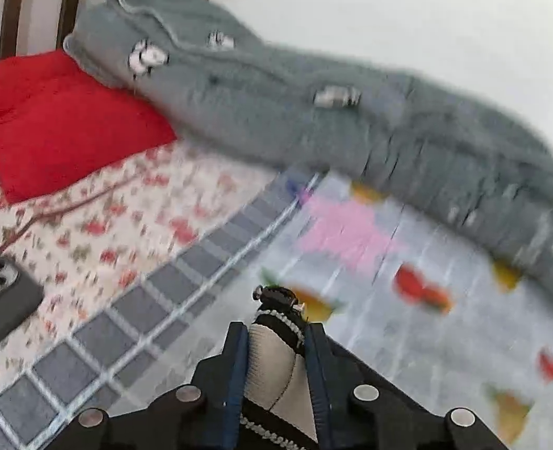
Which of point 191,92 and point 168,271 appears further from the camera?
point 191,92

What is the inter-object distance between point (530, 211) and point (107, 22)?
70.4 centimetres

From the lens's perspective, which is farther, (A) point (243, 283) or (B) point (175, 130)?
(B) point (175, 130)

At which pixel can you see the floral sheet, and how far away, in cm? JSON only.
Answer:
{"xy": [70, 226], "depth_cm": 26.4}

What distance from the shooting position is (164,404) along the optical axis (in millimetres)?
66

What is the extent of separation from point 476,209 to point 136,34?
1.857ft

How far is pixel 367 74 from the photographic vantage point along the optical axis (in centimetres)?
44.2

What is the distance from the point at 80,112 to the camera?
1.196 ft

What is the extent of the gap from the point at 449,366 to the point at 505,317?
162 millimetres

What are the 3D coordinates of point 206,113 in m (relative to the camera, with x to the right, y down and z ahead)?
(-0.098, -0.159, 0.432)

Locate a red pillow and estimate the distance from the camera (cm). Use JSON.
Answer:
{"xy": [65, 121], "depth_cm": 34.3}

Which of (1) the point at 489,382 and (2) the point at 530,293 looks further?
(2) the point at 530,293

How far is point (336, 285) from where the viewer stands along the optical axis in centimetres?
30.0

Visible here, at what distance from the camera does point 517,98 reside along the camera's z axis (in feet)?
1.732

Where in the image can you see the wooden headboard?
(13, 3)

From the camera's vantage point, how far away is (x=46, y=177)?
291 millimetres

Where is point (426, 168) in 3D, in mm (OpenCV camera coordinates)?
(216, -84, 427)

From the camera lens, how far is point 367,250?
360 mm

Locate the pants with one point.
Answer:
[280, 373]

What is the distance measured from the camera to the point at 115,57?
40.7 centimetres

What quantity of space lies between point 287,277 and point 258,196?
0.420 ft
